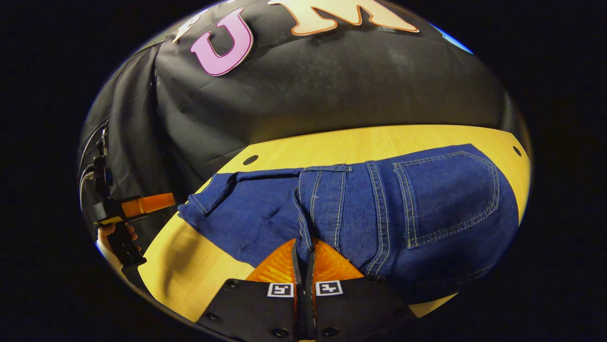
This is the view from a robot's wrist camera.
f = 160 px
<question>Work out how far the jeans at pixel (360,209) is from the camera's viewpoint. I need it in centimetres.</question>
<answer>14.6cm</answer>
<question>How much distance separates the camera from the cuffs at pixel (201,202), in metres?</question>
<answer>0.256m</answer>
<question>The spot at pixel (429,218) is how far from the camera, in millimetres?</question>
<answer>109mm</answer>
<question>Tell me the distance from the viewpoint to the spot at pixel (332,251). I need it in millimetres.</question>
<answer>112mm</answer>
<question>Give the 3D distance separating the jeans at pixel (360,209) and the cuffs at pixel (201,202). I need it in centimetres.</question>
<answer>28.7cm</answer>
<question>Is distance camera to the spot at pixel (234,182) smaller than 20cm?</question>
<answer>nope</answer>
